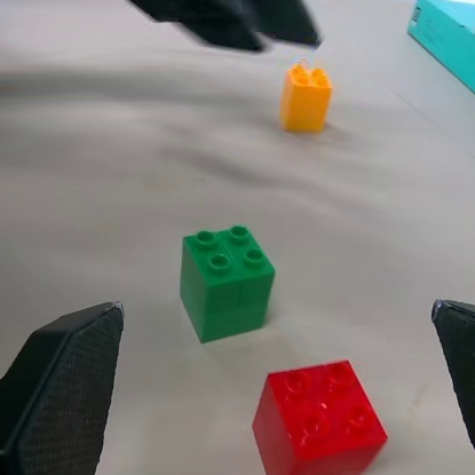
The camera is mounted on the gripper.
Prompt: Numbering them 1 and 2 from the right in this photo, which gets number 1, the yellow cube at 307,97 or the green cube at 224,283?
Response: the yellow cube

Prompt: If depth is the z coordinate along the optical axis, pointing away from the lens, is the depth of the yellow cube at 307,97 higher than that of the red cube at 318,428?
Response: yes

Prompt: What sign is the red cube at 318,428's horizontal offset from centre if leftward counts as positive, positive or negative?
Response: negative

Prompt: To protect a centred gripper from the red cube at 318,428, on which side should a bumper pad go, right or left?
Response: right

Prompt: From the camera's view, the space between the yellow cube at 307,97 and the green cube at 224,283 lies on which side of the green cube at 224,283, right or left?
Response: right

